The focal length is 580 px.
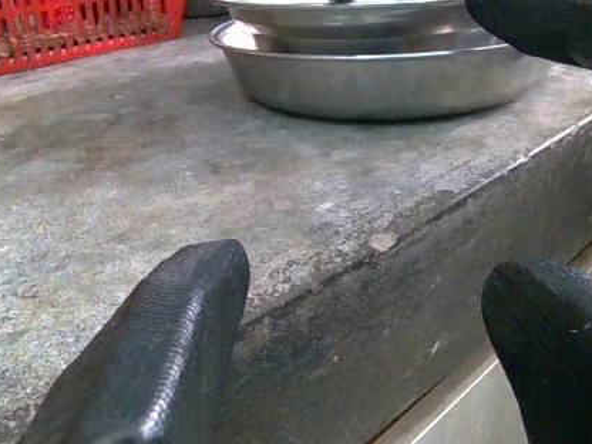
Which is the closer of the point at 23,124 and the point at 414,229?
the point at 414,229

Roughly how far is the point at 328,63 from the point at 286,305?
0.118 meters

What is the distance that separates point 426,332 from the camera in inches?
7.69

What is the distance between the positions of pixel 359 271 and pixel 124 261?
6.6 cm

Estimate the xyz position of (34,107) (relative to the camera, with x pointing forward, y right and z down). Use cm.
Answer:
(32.8, -14.4, -6.4)

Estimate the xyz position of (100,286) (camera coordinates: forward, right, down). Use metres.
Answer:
(0.155, -0.051, 0.017)

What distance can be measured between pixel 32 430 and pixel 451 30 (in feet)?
0.704

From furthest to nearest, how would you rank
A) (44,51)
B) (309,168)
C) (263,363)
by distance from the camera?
(44,51) > (309,168) > (263,363)

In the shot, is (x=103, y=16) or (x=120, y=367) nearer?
(x=120, y=367)

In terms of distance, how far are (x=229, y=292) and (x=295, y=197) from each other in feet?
0.332

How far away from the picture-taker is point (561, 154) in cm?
22.6

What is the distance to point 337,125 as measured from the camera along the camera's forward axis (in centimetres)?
25.2

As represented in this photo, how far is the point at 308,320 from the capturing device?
15.1 centimetres

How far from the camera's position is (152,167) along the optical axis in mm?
229

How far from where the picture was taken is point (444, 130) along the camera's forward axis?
9.34 inches

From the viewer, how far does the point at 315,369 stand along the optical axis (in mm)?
159

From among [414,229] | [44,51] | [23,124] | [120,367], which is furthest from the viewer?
[44,51]

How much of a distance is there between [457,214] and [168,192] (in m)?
0.099

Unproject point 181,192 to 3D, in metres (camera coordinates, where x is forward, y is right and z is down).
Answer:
(0.204, -0.040, -0.010)

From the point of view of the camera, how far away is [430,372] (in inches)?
8.19

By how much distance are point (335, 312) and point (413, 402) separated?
0.236 feet

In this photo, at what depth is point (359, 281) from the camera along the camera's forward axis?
16.1cm

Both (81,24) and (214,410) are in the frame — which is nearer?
(214,410)
